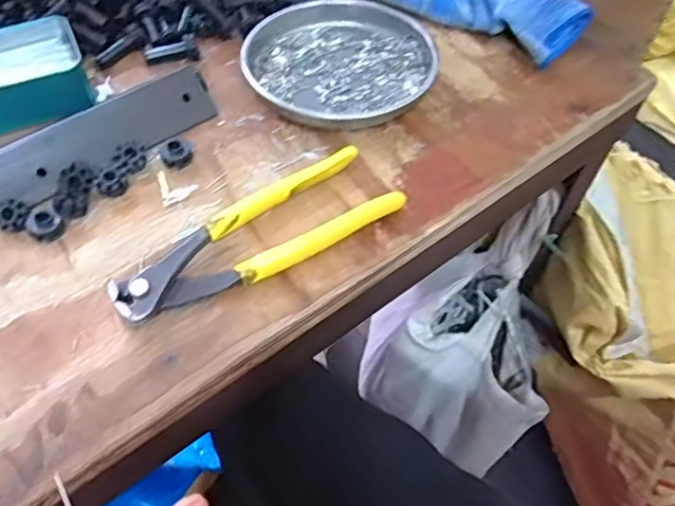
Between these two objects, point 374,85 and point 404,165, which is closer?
point 404,165

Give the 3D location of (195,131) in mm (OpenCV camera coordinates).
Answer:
(-93, -79, 384)

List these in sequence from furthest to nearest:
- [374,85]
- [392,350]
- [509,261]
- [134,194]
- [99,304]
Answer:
[392,350] → [509,261] → [374,85] → [134,194] → [99,304]

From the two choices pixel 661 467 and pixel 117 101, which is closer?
pixel 117 101

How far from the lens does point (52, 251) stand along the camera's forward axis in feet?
1.06

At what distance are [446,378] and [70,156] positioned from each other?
43.7 cm

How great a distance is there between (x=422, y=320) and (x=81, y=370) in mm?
407

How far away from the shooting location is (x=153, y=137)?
0.38 meters

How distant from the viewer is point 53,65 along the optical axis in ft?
1.28

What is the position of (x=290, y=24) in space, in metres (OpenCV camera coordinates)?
(-0.037, -0.173, 0.447)

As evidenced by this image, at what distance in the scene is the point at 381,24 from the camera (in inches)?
17.91

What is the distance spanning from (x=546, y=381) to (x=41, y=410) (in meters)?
0.54

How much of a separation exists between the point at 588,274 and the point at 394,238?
0.860 ft

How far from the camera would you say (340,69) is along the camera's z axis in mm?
428

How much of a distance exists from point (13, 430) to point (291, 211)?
0.18 metres

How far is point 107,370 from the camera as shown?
28.6 cm

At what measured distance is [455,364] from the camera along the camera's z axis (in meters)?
0.63

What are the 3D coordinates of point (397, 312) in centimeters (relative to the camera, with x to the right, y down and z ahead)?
(6.4, 6.5, 68.4)

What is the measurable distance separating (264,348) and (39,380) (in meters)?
0.11

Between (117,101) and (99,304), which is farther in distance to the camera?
(117,101)

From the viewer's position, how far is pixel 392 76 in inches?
16.78

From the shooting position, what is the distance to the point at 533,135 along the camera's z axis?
39.9 cm

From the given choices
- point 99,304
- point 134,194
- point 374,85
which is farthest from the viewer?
point 374,85
